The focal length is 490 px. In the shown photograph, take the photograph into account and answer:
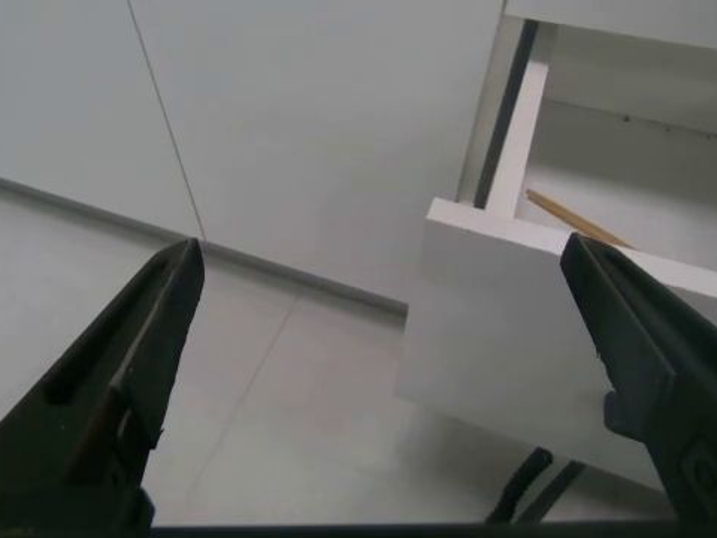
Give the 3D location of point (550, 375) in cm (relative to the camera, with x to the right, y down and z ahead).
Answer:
(12.9, 7.2, 32.9)

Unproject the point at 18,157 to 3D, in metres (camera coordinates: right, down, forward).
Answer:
(-0.608, -0.199, 0.850)

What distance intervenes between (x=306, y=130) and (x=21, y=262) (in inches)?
28.22

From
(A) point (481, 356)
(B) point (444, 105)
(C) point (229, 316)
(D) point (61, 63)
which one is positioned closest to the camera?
(A) point (481, 356)

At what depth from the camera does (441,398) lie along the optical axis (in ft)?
1.311

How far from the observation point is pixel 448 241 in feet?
0.837

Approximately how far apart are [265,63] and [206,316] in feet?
1.540

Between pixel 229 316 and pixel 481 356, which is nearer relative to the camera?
pixel 481 356

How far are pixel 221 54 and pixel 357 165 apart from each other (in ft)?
0.657

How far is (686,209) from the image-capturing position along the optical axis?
0.529 metres

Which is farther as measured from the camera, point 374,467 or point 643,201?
point 374,467

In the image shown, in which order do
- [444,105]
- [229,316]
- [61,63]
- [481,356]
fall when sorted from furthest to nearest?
[229,316], [61,63], [444,105], [481,356]

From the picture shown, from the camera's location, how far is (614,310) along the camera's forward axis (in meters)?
0.108

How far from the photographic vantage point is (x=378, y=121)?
1.797 feet

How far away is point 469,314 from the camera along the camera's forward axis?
0.301m

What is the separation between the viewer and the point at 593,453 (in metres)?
0.395

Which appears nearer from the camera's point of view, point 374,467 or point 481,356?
point 481,356

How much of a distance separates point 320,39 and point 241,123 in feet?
0.556

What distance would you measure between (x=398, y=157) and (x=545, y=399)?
0.329 metres

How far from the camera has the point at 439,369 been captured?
1.200ft

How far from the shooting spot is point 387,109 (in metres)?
0.533

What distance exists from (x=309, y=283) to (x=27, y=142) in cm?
53.7

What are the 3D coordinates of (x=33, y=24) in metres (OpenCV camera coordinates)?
(-0.416, -0.313, 0.610)
